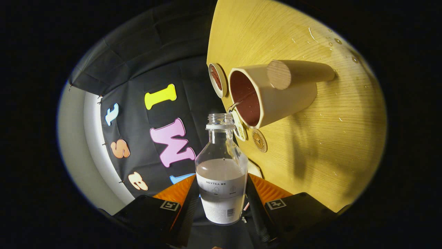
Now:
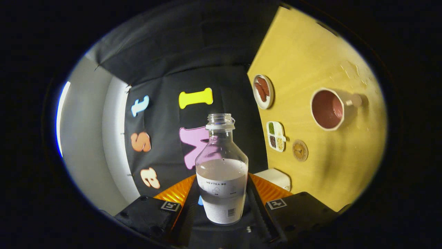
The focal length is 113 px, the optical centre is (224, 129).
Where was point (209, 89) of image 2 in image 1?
[172, 85]
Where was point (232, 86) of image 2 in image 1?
[192, 79]
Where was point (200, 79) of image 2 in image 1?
[162, 76]
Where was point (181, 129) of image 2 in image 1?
[151, 130]
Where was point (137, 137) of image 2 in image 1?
[115, 144]
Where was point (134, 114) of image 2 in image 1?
[108, 124]
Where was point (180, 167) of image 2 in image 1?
[158, 166]
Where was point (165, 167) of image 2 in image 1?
[147, 169]
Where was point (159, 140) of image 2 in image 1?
[134, 144]
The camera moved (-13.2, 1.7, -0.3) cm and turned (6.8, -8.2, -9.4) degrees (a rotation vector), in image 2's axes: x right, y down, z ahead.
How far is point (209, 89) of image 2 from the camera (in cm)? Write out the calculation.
Same point in image 1: (172, 85)
Lens distortion: too large to triangulate
Depth by eye: about 87.8 cm
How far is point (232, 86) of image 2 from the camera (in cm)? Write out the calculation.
Same point in image 1: (192, 79)
Lens distortion: too large to triangulate
Depth by eye: about 87.2 cm
